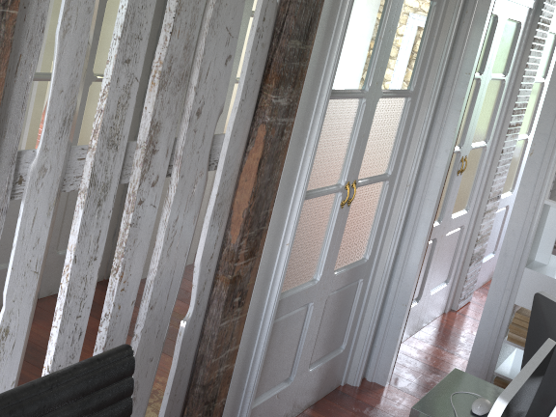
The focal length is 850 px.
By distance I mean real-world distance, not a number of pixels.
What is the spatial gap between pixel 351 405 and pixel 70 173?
2457 millimetres

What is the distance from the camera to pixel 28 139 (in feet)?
17.3

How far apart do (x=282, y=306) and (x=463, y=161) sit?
197 centimetres

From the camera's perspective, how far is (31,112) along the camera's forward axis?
17.1ft

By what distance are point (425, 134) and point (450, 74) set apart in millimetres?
324

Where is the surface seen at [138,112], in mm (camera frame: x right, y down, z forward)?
(-759, -528, 4735)

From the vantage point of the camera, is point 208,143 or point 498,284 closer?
point 208,143

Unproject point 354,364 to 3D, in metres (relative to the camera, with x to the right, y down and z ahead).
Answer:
(0.39, 0.78, 4.41)

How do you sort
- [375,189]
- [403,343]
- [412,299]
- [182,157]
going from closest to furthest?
[182,157]
[375,189]
[412,299]
[403,343]

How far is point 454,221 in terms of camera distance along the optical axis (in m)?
5.23

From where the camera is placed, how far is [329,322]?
13.2 feet

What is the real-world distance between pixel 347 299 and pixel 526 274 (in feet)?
2.83

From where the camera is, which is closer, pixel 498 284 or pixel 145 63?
pixel 498 284

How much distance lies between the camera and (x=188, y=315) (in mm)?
2897

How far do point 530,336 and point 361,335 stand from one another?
1880 mm

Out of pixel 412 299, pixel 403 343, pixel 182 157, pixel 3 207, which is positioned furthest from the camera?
pixel 403 343

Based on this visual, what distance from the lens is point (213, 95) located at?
2.55 metres

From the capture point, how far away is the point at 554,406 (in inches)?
97.4

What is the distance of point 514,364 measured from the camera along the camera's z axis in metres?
4.33

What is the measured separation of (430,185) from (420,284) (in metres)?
1.02

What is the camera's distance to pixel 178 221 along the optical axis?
2.63m

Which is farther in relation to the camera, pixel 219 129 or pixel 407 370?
pixel 219 129

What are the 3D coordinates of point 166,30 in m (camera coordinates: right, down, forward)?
(-0.30, -0.47, 2.28)
